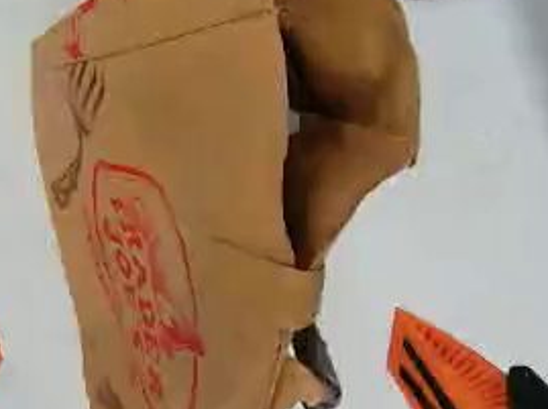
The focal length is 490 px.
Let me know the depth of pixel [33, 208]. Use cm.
Around 43.0 centimeters.
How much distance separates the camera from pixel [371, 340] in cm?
Around 54.4 centimeters.
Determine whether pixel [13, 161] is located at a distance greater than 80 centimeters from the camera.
No.
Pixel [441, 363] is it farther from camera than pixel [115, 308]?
No.
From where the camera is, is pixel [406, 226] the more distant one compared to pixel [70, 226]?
Yes.
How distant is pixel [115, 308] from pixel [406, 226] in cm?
Around 30.3 centimeters.
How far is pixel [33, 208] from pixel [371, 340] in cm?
Around 37.7 centimeters.
